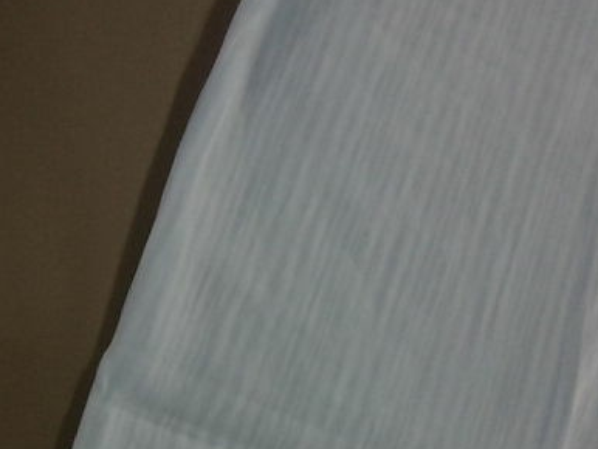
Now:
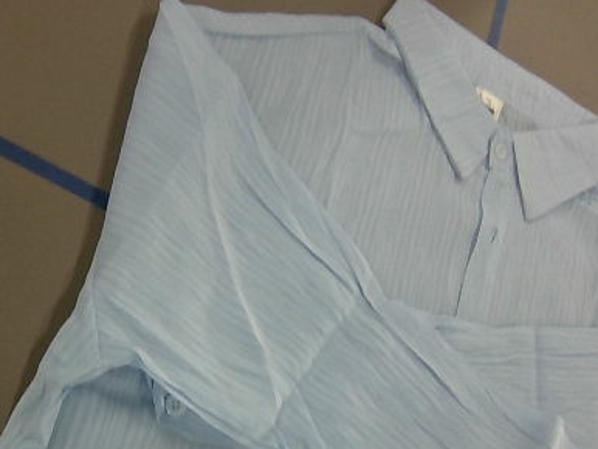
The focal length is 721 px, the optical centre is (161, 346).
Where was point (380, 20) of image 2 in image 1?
out of view
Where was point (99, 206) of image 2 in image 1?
out of view
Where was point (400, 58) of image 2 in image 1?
out of view
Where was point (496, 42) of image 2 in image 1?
out of view
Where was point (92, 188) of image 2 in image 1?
out of view
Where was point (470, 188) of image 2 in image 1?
out of view
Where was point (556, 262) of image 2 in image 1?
out of view
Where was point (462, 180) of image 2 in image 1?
out of view
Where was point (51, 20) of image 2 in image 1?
out of view
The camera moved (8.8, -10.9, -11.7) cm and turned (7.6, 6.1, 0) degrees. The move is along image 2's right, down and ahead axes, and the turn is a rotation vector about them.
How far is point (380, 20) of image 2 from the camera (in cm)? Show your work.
In image 1: out of view, so can't triangulate
Estimated depth ~ 49.9 cm
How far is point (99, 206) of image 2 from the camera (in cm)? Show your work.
In image 1: out of view, so can't triangulate
Estimated depth ~ 39.0 cm
